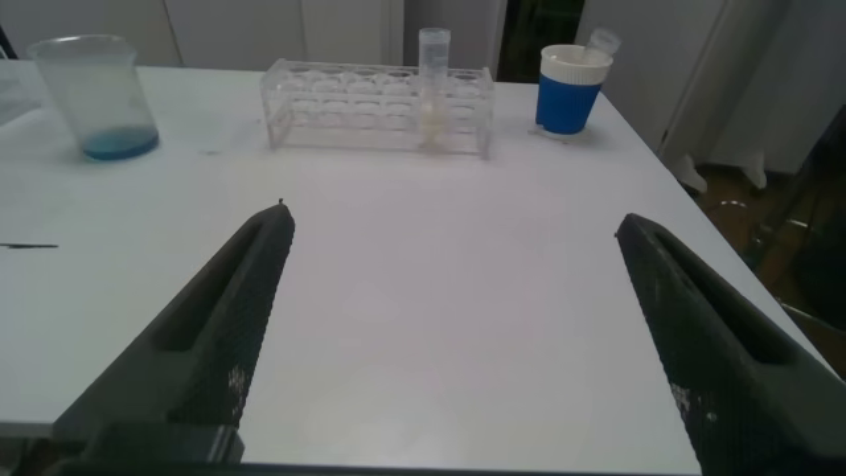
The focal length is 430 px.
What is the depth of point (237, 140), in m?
0.479
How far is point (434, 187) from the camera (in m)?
0.419
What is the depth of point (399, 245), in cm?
34.9
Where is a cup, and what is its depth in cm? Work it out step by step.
Pixel: (574, 72)
Opposite edges: (570, 134), (577, 46)
Size in the image = sqrt((577 - 570)^2 + (134 - 46)^2) = 88 px
Actual size: about 10.2 cm
Distance from the camera = focal length * actual size / size in the image = 430 * 10.2 / 88 = 49.8 cm
